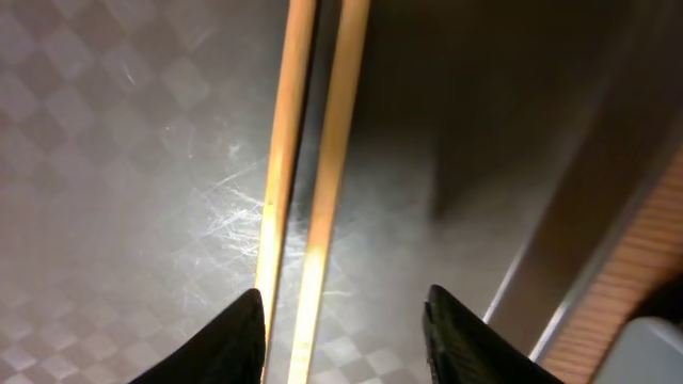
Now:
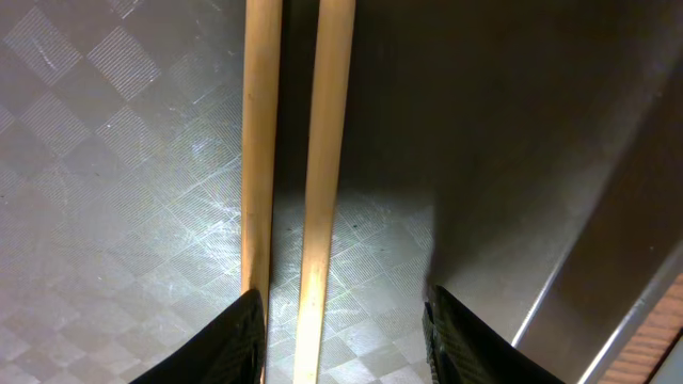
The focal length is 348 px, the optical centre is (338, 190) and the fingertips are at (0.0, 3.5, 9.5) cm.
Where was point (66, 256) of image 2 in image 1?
[117, 232]
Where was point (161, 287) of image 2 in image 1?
[189, 262]
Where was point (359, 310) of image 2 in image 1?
[351, 293]
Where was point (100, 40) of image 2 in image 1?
[171, 64]
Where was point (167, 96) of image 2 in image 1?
[215, 107]
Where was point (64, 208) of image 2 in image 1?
[121, 193]
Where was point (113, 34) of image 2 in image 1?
[180, 62]
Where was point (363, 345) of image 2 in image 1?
[353, 324]
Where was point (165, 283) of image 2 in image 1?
[193, 259]
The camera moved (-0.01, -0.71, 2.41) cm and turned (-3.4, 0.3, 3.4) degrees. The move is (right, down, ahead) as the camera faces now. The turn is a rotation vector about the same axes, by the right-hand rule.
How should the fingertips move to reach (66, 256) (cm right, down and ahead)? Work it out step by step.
Same point in image 1: (117, 232)
Lens distortion: small
With the camera's turn undone = (117, 232) rotated by (3.4, -0.3, -3.4) degrees = (118, 224)
Parallax in x = 118 − 66 = 52 px
Pixels from centre = 118 − 338 = -220 px
Depth = (focal length × move right − pixels from centre × move ahead) ÷ parallax = (348 × (-0.01) − (-220) × 2.41) ÷ 52 = (-3.48 − (-530.2)) ÷ 52 = 526.72 ÷ 52 = 10.1 cm
Right of the camera = (x − centre x) × depth ÷ focal length = (66 − 338) × 10.1 ÷ 348 = -7.9 cm
Down from the camera = (y − centre y) × depth ÷ focal length = (256 − 190) × 10.1 ÷ 348 = 1.9 cm
Offset = (right, down, depth) − fingertips = (-7.9, 1.9, 10.1) − (0.0, 3.5, 9.5) = (-7.9, -1.6, 0.6) cm
Between the fingers? no
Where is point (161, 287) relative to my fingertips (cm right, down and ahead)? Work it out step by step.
Same point in image 1: (189, 262)
Lens distortion: small
With the camera's turn undone = (189, 262) rotated by (3.4, -0.3, -3.4) degrees = (192, 249)
Parallax in y = 249 − 287 = -38 px
Pixels from centre = 249 − 190 = 59 px
Depth = (focal length × move down − pixels from centre × move ahead) ÷ parallax = (348 × (-0.71) − 59 × 2.41) ÷ (-38) = (-247.08 − 142.19) ÷ (-38) = -389.27 ÷ (-38) = 10.2 cm
Right of the camera = (x − centre x) × depth ÷ focal length = (161 − 338) × 10.2 ÷ 348 = -5.2 cm
Down from the camera = (y − centre y) × depth ÷ focal length = (287 − 190) × 10.2 ÷ 348 = 2.8 cm
Offset = (right, down, depth) − fingertips = (-5.2, 2.8, 10.2) − (0.0, 3.5, 9.5) = (-5.2, -0.7, 0.7) cm
Between the fingers? no
